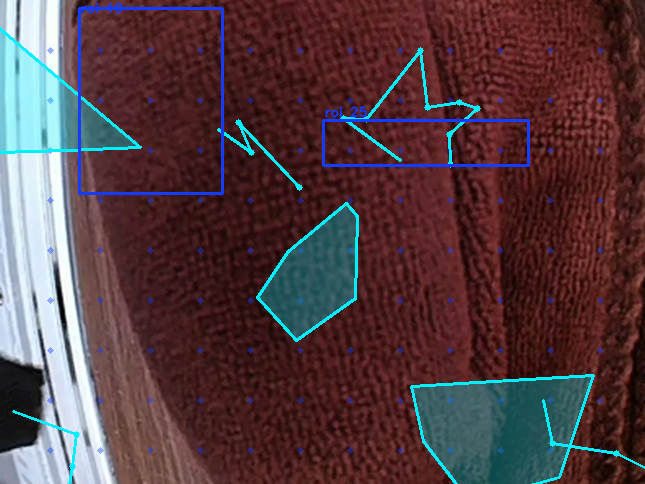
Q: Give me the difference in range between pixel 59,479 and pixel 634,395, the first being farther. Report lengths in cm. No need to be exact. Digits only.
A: 17
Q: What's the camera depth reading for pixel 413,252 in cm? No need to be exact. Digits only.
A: 6
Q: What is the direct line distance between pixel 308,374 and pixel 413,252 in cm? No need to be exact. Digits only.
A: 2
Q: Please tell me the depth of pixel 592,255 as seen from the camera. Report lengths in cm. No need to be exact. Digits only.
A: 7
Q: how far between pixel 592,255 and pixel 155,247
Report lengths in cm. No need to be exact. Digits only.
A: 6
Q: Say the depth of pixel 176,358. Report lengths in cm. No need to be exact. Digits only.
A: 7
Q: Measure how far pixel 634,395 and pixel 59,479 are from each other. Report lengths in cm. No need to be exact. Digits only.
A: 27
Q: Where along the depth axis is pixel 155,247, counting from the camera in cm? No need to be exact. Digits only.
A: 7
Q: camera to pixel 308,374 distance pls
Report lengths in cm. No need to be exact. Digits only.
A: 6
